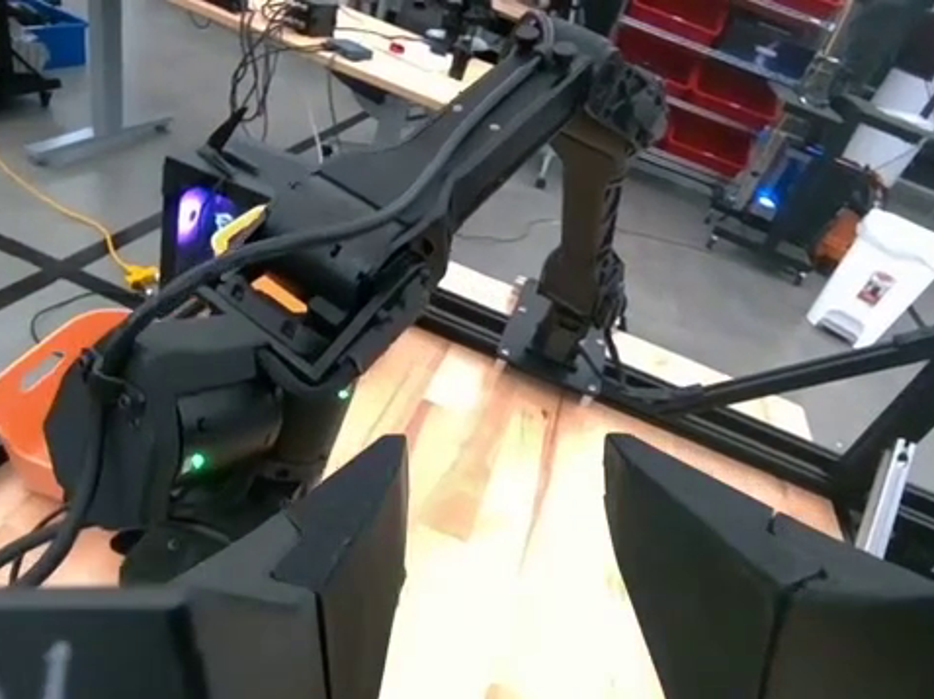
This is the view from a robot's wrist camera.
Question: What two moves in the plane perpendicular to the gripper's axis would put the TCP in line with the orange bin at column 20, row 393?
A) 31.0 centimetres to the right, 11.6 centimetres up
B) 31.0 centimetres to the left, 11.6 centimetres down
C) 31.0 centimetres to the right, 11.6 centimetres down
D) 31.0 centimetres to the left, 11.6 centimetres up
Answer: B

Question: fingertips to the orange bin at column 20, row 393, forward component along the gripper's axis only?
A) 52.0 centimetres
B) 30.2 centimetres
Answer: B

